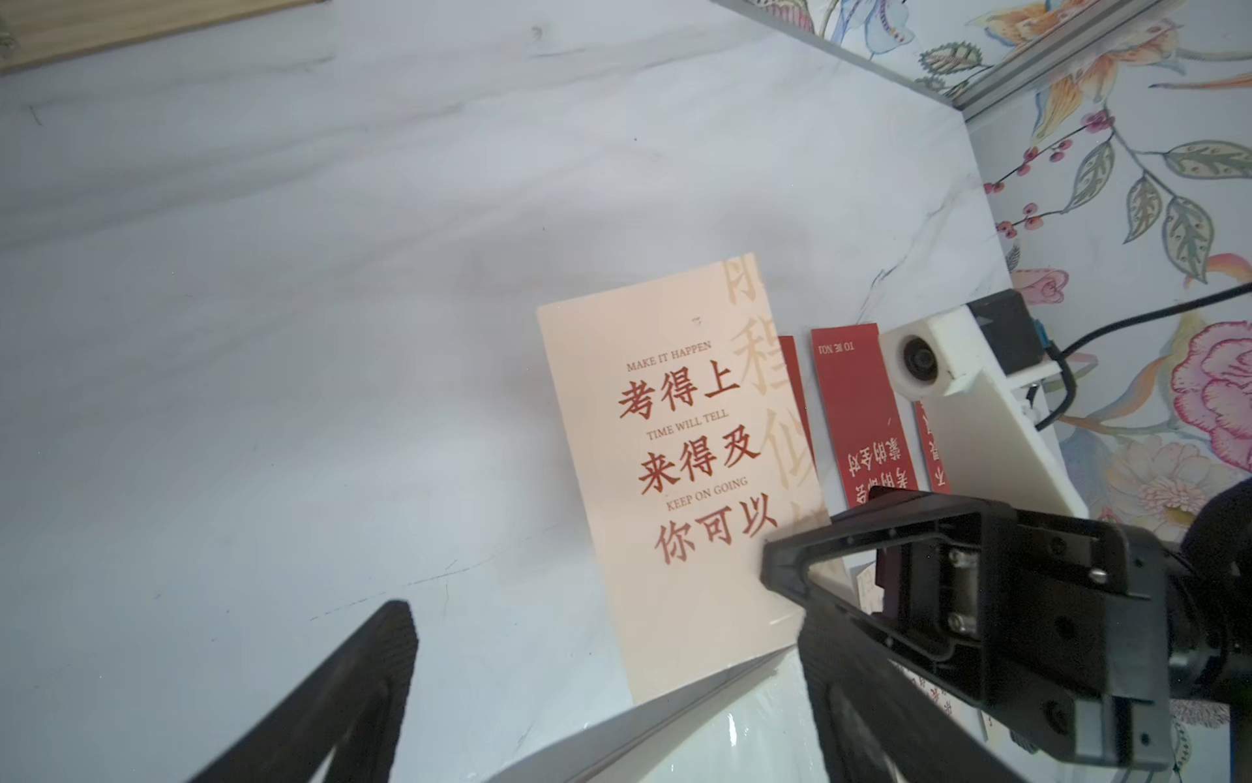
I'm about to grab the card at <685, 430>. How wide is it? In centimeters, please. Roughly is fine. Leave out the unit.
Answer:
9
